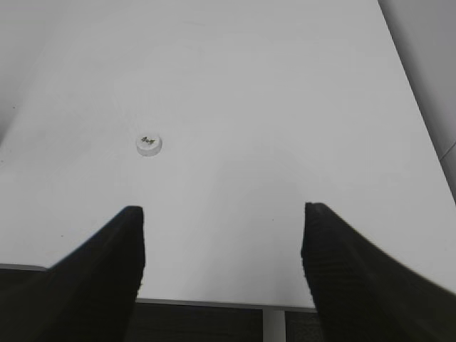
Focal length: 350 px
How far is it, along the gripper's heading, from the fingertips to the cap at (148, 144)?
Ignoring sideways offset, the cap at (148, 144) is ahead of the fingertips along the approach axis by 29.3 cm.
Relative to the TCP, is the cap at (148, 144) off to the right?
no
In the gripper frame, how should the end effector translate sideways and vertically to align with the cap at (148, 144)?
In the tool frame, pointing the fingers straight at the cap at (148, 144) calls for a shift of 8.9 cm to the left and 8.6 cm down.
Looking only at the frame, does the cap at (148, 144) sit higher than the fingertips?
Yes.
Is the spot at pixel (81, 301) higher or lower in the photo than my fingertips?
The spot at pixel (81, 301) is lower in the photo.
